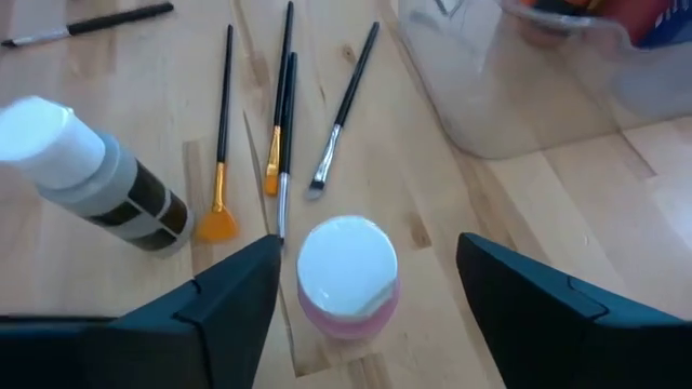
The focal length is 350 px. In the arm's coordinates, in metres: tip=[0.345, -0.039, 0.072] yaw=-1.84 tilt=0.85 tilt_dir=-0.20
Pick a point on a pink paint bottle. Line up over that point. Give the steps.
Pink paint bottle: at (346, 275)
Going straight down, the gripper lands at: (377, 251)
Gap right in the picture ≈ -0.008 m
Gap up in the picture ≈ -0.012 m
Picture right, in the arm's axes = (cos(yaw), sin(yaw)) = (cos(-1.84), sin(-1.84)) = (-0.266, -0.964)
Picture up, in the arm's axes = (-sin(yaw), cos(yaw)) = (0.964, -0.266)
Move = gap right * picture right + gap up * picture up = -0.008 * (-0.266, -0.964) + (-0.012) * (0.964, -0.266) = (-0.009, 0.011) m
New position = tip + move = (0.345, -0.039) + (-0.009, 0.011) = (0.336, -0.028) m
Length of the move = sqrt((-0.009)^2 + 0.011^2) = 0.014 m
Lined up before moving (within 0.02 m)? 0.014 < 0.02, so yes
